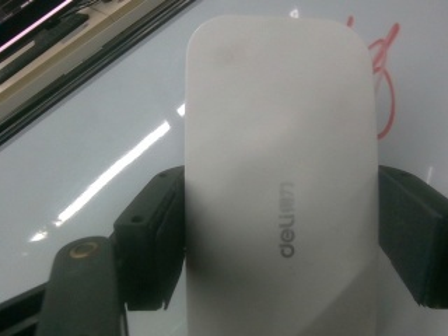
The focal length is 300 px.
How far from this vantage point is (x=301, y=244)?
9.3cm

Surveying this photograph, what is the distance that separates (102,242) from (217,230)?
34 mm

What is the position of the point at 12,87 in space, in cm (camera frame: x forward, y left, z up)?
(112.6, 73.5, 28.1)

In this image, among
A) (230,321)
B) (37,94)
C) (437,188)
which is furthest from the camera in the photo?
(37,94)

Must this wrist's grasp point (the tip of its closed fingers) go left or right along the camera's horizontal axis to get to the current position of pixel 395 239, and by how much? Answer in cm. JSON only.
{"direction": "right", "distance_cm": 2.9}

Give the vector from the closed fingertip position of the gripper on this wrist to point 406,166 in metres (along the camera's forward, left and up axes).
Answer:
(0.192, -0.173, 0.010)

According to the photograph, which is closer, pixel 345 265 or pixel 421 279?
pixel 421 279

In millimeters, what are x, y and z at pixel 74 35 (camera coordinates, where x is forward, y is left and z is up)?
(1198, 559, 500)

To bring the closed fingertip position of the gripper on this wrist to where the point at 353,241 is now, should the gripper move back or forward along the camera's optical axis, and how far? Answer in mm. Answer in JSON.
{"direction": "back", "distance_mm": 20}

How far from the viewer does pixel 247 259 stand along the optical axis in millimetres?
93

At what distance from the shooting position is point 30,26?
1.391m

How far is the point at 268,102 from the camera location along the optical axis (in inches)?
3.88

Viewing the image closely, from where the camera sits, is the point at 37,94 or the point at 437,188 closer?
the point at 437,188

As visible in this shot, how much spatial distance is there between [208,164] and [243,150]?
12 millimetres

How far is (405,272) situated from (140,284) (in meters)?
0.068

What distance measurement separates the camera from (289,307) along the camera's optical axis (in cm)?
9.1

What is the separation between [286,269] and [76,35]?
134.7 centimetres

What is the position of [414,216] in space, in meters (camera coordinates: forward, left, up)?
(0.074, -0.049, -0.013)

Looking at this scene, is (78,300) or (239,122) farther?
(239,122)

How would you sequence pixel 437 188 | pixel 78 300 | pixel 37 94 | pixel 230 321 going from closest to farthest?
pixel 78 300 < pixel 230 321 < pixel 437 188 < pixel 37 94

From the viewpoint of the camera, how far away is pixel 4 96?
3.672ft

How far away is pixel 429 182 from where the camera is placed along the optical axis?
282mm

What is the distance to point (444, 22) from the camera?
1.307 ft

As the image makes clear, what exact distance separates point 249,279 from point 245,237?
13 mm

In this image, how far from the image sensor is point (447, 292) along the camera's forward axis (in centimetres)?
6.7

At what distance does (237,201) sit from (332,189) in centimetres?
3.0

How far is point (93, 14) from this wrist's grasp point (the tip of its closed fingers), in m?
1.445
